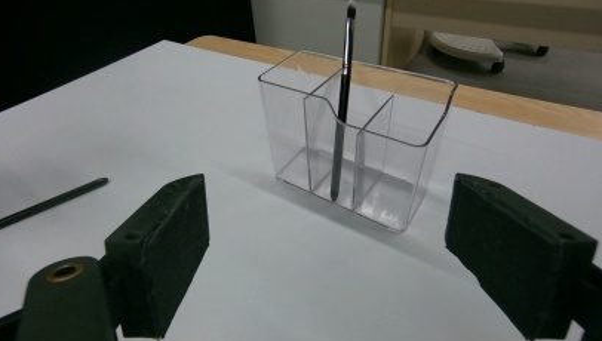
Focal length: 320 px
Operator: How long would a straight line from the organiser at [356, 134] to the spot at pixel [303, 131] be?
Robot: ~0.05 meters
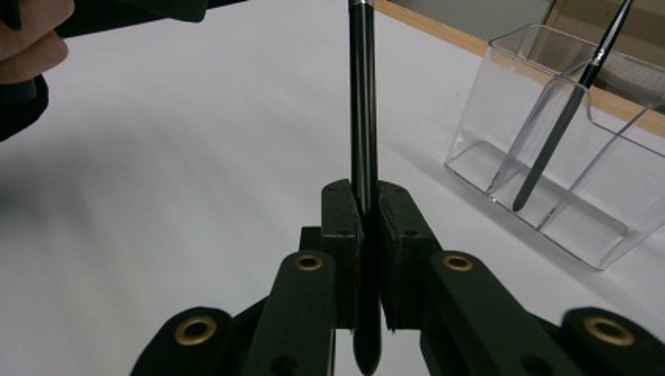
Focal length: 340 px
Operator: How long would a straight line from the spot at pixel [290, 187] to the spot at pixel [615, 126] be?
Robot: ~0.22 meters
